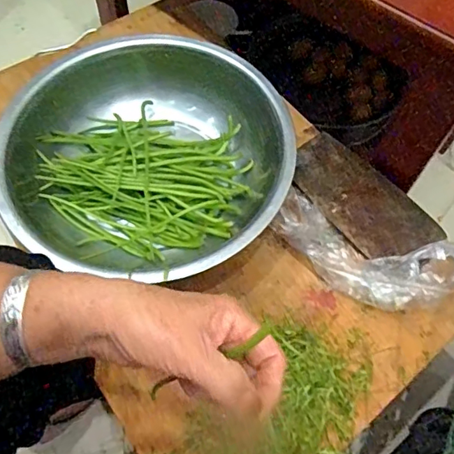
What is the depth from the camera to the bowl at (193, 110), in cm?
61.9
